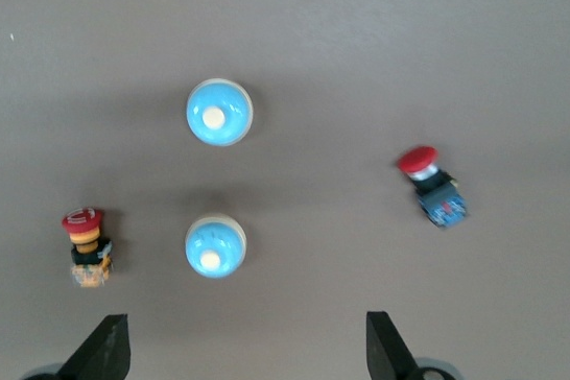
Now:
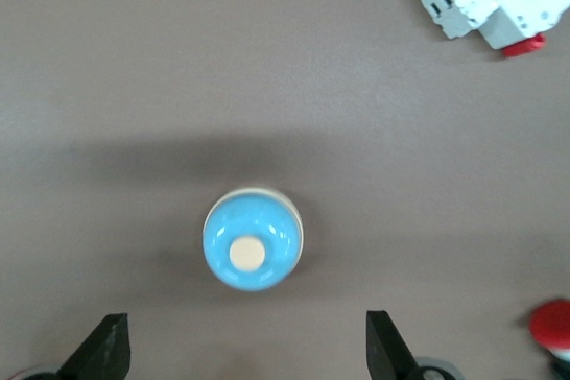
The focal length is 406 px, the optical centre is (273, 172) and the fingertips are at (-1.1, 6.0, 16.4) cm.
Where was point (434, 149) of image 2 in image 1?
[336, 49]
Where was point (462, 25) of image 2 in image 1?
out of view
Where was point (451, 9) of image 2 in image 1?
out of view
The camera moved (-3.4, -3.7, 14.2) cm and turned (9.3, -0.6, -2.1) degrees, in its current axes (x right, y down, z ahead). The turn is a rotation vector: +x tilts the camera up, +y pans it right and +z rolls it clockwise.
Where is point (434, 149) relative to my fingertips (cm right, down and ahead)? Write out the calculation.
Same point in image 1: (336, 49)
Lens distortion: small
Corrected for the turn = (336, 49) rotated by (-9.3, 0.6, 2.1) degrees = (341, 120)
Shift in x = 341 - 434 = -93 px
Pixels from centre = 341 - 273 = 68 px
Depth = (focal length × move right - pixels from centre × move ahead) / shift = (406 × (-3.4) - 68 × 14.2) / (-93) = (-1380.4 - 965.6) / (-93) = -2346 / (-93) = 25.2 cm
Right of the camera = (x - centre x) × depth / focal length = (434 - 273) × 25.2 / 406 = 10.0 cm
Down from the camera = (y - centre y) × depth / focal length = (149 - 172) × 25.2 / 406 = -1.4 cm
From the fingertips = (right, down, depth) - fingertips = (10.0, -1.4, 25.2) - (-1.1, 6.0, 16.4) = (11.1, -7.4, 8.8) cm
Between the fingers? no
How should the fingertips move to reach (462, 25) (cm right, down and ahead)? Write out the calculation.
Same point in image 1: out of view, so can't triangulate
Depth by eye ≈ 22.0 cm
Right of the camera ≈ 10.4 cm
Down from the camera ≈ -8.1 cm
From the fingertips = (right, down, depth) - fingertips = (10.4, -8.1, 22.0) - (-1.1, 6.0, 16.4) = (11.5, -14.1, 5.6) cm
Between the fingers? no
